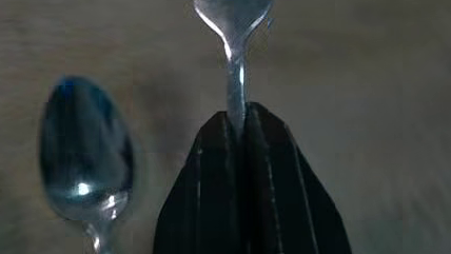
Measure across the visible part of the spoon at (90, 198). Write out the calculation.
Actual size: about 3.0 cm
Endpoints: (48, 198), (129, 198)
Apparent size = 129 - 48 = 81 px
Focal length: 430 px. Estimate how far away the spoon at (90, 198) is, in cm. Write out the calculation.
Depth = focal length * actual size / apparent size = 430 * 3.0 / 81 = 15.9 cm
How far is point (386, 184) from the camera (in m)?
0.205
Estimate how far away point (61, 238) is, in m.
0.178
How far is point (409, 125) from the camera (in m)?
0.221
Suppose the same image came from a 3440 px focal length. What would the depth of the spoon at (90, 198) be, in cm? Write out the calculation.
Depth = focal length * actual size / apparent size = 3440 * 3.0 / 81 = 127.4 cm
